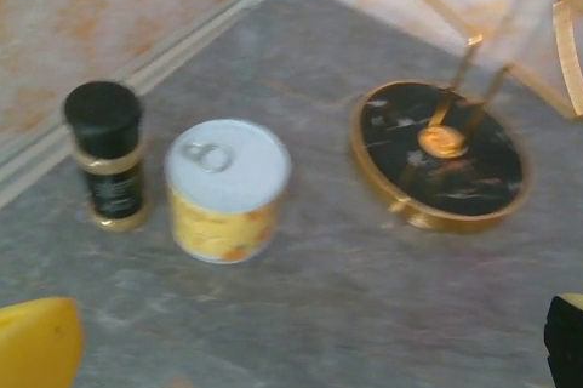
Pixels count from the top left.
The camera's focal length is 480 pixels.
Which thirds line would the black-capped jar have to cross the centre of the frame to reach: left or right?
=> Right
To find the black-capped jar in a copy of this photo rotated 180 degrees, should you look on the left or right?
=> Right
